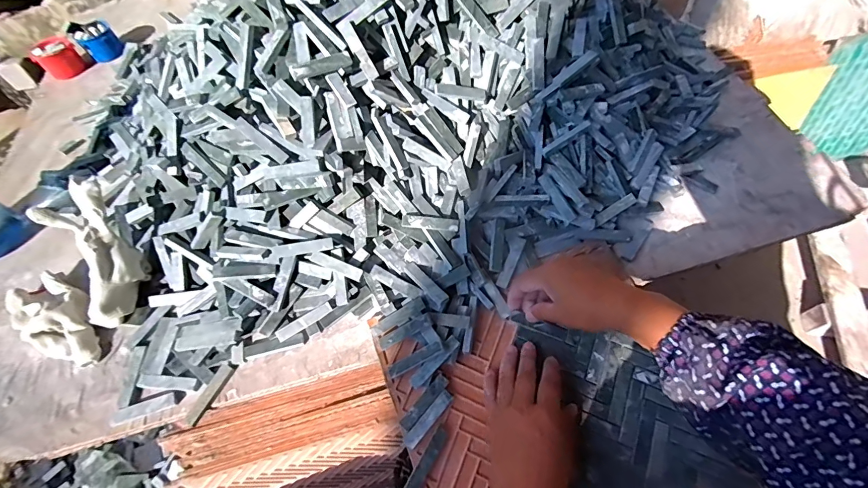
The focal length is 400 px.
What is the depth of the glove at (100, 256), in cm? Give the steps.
Opposite edges: (68, 181), (137, 299)
Actual size ≈ 14.6 cm
Size in pixels = √((137 - 68)² + (299 - 181)²) = 137 px
Distance = focal length × actual size / size in pixels = 400 × 14.6 / 137 = 42.6 cm
